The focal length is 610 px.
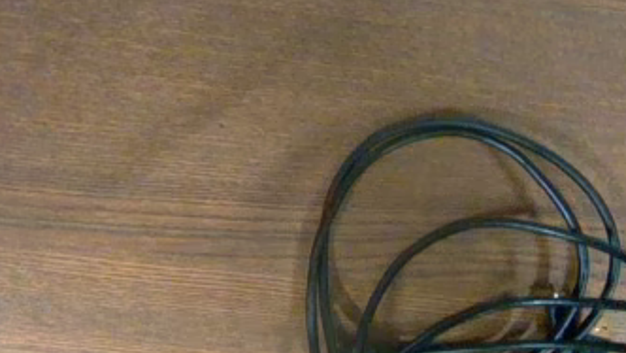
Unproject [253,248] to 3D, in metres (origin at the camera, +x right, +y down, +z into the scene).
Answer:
(-0.034, 0.041, 0.344)

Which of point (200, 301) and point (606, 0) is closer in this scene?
point (200, 301)

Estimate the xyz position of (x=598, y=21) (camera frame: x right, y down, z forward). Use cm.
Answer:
(17.1, -9.2, 38.1)

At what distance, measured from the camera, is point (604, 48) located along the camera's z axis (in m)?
0.379

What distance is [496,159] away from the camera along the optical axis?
0.364 metres

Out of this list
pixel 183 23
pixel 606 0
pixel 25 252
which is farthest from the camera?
pixel 606 0

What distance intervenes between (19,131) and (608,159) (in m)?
0.342

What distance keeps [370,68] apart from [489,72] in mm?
71

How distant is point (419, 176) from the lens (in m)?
0.358

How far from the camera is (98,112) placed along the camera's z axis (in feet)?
1.144

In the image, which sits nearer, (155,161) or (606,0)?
(155,161)

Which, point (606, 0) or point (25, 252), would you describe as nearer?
point (25, 252)

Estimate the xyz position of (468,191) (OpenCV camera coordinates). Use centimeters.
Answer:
(9.0, 0.9, 35.9)

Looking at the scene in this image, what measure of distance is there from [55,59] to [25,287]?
0.130 m

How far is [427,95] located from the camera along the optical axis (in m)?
0.366

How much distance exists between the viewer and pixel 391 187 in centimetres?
35.6

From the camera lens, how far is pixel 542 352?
34.8cm

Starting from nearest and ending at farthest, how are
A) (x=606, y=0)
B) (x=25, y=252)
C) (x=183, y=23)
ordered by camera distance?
(x=25, y=252) < (x=183, y=23) < (x=606, y=0)

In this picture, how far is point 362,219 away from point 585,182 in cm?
13.2

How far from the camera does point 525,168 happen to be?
1.194 feet

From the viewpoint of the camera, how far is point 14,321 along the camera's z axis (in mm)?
327

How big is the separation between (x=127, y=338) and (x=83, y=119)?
12.6 centimetres

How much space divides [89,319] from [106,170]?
84 mm
